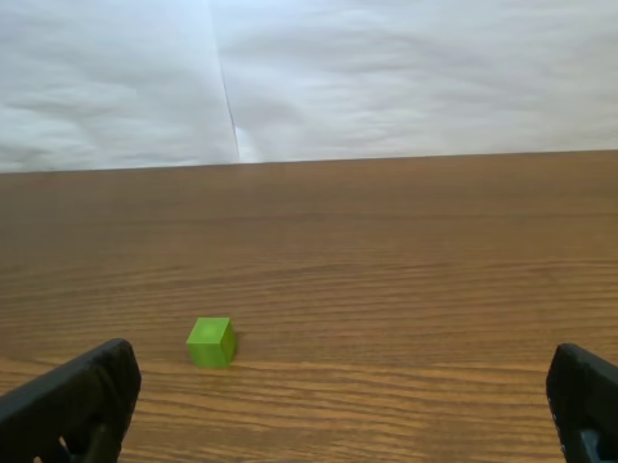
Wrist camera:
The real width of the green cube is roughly 35 mm.
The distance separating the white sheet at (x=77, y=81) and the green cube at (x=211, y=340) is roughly 518 mm.
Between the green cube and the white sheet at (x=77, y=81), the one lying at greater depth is the white sheet.
